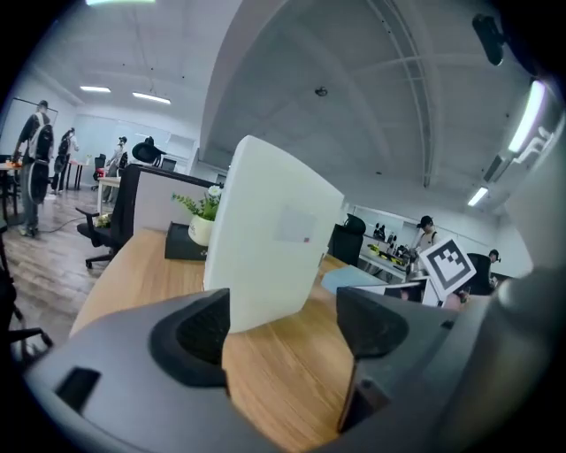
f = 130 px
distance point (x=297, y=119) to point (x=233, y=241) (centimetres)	405.2
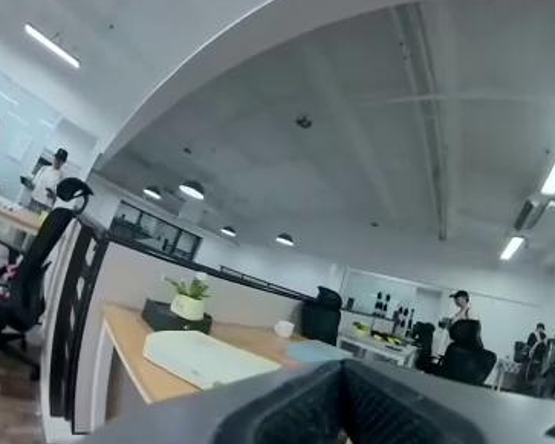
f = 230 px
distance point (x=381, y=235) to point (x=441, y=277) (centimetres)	184.0
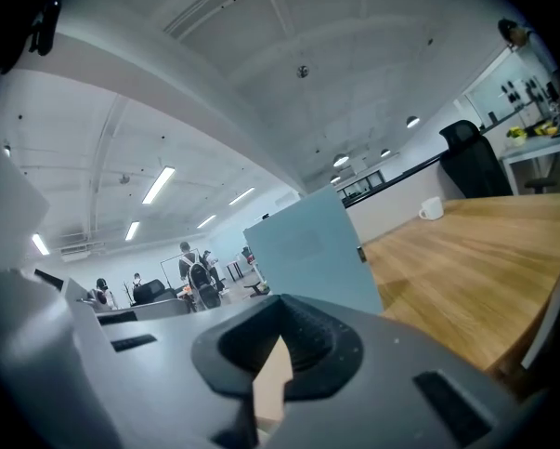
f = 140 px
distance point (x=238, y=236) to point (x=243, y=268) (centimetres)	135.9
